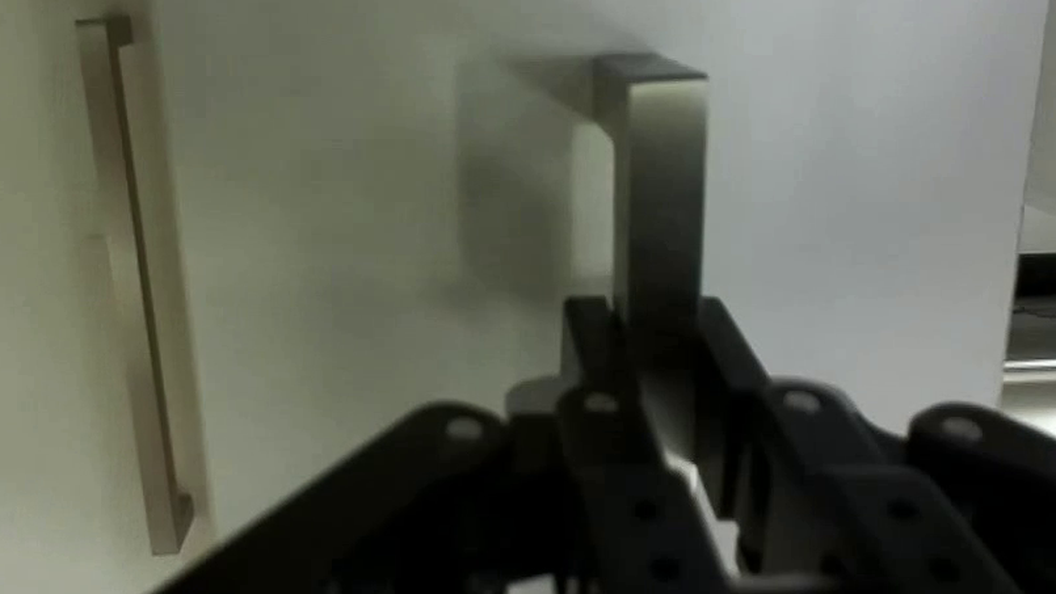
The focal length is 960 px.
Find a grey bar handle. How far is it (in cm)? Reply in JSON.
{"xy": [105, 33], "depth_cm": 38.3}
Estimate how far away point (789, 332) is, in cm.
19.8
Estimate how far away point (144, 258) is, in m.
0.423
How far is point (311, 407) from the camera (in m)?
0.199
